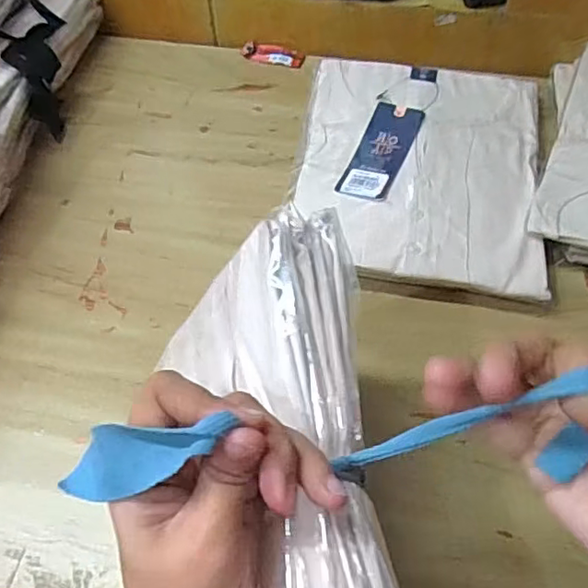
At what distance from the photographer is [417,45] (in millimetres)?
629

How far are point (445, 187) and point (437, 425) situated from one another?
0.329 meters

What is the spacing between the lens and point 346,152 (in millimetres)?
536

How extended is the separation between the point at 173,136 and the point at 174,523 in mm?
471

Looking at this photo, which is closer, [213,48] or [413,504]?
[413,504]

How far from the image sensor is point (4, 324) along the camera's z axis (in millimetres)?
483

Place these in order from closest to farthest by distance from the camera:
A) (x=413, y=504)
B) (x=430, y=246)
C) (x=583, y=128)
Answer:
(x=413, y=504), (x=430, y=246), (x=583, y=128)

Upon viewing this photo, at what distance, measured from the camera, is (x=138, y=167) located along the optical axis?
579mm

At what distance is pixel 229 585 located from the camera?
198 mm

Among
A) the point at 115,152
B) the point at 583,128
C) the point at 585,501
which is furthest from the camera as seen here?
the point at 115,152

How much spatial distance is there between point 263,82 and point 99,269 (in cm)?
27.4

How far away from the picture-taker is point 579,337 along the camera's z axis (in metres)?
0.478

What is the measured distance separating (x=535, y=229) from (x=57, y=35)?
1.576ft

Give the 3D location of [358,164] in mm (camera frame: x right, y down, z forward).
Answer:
(57, -114, 525)

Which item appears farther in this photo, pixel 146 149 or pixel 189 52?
pixel 189 52

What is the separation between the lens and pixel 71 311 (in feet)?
1.620

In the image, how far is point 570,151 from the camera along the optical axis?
1.698 feet

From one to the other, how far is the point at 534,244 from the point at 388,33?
294mm

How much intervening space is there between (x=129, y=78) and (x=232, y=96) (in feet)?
0.386

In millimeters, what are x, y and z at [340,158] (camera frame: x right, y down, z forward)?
(42, -122, 533)

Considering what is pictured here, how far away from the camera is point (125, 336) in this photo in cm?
48.1

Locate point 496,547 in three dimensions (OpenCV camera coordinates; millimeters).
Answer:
(130, 163, 382)
